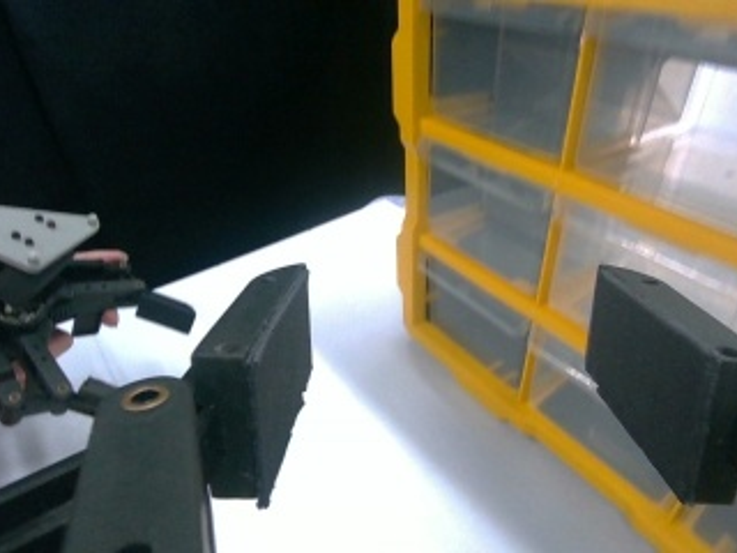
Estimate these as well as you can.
**Question:** camera to the spot at pixel 208,316 distance pls
(A) 20.6 in (B) 11.0 in (C) 5.9 in
**Answer:** A

**Question:** For the spot at pixel 641,26 and the organiser near 494,231, which is farther from the camera?
(A) the organiser near 494,231 (B) the spot at pixel 641,26
**Answer:** A

**Question:** Checking: how far is the spot at pixel 61,270 from my camera right now?
(A) 8.8 in (B) 14.0 in (C) 22.3 in
**Answer:** B

**Question:** how much behind the spot at pixel 687,162 is the spot at pixel 249,245
(A) 21.8 in (B) 14.9 in (C) 47.0 in (D) 32.0 in
**Answer:** C

**Question:** Find the depth of the spot at pixel 328,72.
(A) 113.2 in (B) 51.6 in
**Answer:** B

**Question:** Estimate the true distance between the organiser near 494,231 and the spot at pixel 249,245.
(A) 113.5 in (B) 45.2 in (C) 71.6 in
**Answer:** B

**Question:** Determine whether the spot at pixel 323,63 is positioned at a distance of less than 30 in from the camera.
(A) Yes (B) No
**Answer:** B

**Question:** For the log: distance between the spot at pixel 61,270 and the spot at pixel 641,26?
(A) 30.8 in (B) 14.7 in
**Answer:** B

